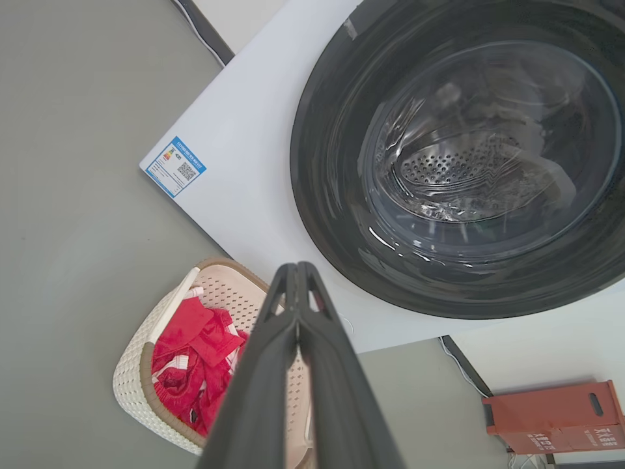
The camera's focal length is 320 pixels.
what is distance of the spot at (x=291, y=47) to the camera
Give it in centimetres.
43.7 centimetres or so.
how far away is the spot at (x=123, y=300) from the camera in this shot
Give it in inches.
That's 19.2 inches.
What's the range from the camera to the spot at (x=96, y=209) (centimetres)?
50.2 centimetres from the camera.
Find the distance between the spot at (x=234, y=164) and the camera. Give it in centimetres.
55.1 centimetres, roughly.
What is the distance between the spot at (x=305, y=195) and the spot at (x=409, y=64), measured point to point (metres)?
About 0.230 metres.
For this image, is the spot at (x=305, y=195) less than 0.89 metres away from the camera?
Yes
